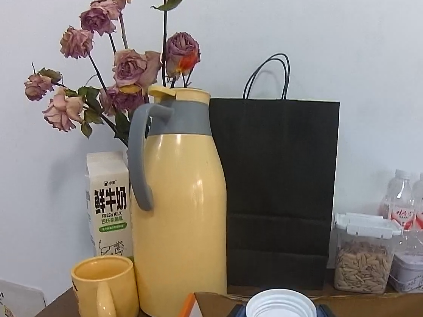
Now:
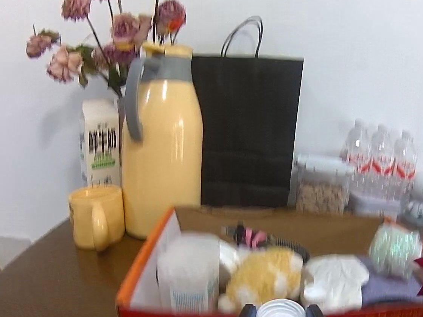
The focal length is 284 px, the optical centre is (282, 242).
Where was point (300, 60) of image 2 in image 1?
[335, 102]
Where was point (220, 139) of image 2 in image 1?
[247, 199]
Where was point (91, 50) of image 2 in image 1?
[97, 92]
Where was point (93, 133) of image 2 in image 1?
[99, 192]
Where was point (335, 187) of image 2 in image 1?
[378, 251]
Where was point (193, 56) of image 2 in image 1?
[212, 99]
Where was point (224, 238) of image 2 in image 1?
out of view
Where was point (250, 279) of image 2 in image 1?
out of view
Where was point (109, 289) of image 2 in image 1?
out of view
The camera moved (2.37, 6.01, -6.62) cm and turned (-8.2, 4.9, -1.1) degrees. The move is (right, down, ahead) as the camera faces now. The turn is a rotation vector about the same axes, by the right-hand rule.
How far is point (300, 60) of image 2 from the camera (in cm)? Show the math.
Match in image 1: (335, 102)
Lens distortion: too large to triangulate
Depth by eye: about 44.7 cm
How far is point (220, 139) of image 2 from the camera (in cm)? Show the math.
Match in image 1: (247, 199)
Lens distortion: too large to triangulate
Depth by eye: about 51.6 cm
